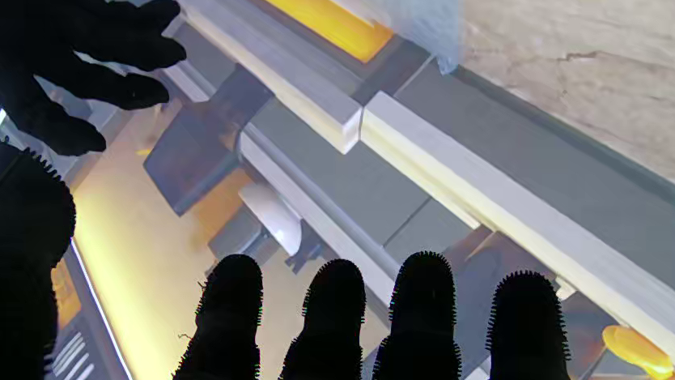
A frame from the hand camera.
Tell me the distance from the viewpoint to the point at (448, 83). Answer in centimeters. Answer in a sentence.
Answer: The range from the camera to the point at (448, 83) is 60.6 cm.
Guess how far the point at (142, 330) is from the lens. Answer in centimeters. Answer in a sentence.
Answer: Relative to the camera, the point at (142, 330) sits at a depth of 66.4 cm.
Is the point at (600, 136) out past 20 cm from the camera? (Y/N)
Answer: Y
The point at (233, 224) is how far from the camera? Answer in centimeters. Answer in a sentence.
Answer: The point at (233, 224) lies at roughly 66.4 cm from the camera.
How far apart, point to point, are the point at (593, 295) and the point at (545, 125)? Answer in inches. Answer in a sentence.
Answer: In the real scene, the point at (593, 295) and the point at (545, 125) are separated by 7.7 in, point to point.
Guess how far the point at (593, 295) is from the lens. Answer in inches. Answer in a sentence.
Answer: The z-distance from the camera to the point at (593, 295) is 17.6 in.
